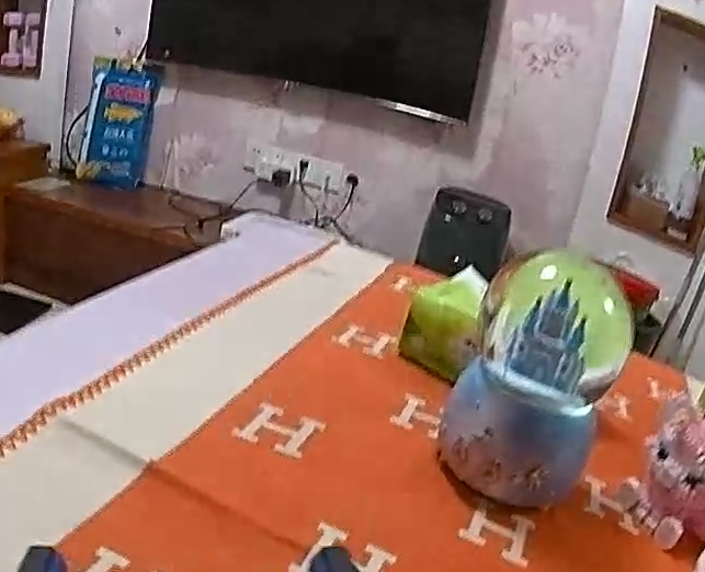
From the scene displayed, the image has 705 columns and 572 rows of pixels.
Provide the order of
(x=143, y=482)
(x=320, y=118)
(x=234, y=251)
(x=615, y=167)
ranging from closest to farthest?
(x=143, y=482)
(x=234, y=251)
(x=615, y=167)
(x=320, y=118)

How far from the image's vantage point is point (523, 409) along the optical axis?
0.39 meters

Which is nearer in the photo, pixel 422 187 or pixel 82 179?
pixel 422 187

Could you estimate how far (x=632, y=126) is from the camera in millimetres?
1751

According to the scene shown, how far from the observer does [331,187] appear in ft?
7.04

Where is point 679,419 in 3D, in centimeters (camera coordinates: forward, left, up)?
(42.3, -23.2, -8.1)

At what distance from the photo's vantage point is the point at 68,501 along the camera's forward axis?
0.997ft

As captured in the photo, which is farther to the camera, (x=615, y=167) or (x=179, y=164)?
(x=179, y=164)

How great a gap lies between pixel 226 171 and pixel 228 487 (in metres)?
2.00

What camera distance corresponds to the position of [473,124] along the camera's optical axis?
1.97 meters

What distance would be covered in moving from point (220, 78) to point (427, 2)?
29.50 inches

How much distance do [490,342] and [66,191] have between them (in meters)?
2.05

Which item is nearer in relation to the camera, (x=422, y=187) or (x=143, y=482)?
(x=143, y=482)

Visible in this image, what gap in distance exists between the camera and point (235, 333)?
52.7 cm

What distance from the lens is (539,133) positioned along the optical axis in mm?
1912

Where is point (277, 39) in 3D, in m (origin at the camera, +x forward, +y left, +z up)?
(2.020, 0.200, 0.781)

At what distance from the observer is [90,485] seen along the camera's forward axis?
32.0 centimetres

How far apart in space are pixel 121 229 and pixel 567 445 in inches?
72.06

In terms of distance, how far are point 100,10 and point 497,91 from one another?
55.84 inches

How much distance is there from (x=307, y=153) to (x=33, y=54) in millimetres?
1149

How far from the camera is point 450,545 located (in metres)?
0.35

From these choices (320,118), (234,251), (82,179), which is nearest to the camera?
(234,251)

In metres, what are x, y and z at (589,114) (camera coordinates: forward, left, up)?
(1.850, -0.711, 0.510)
